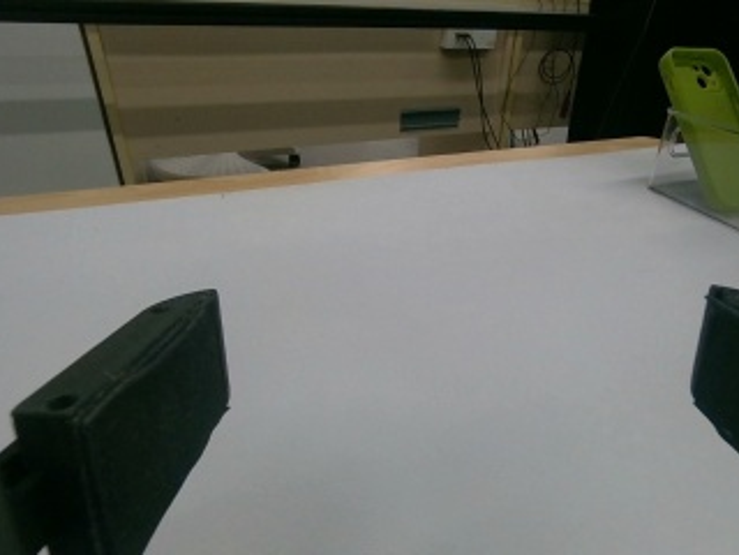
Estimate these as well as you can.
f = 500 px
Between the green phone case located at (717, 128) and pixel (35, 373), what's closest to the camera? Pixel (35, 373).
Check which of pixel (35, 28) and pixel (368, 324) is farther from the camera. Pixel (35, 28).
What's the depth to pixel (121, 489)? Approximately 64 mm.
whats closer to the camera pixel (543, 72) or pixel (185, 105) Pixel (185, 105).
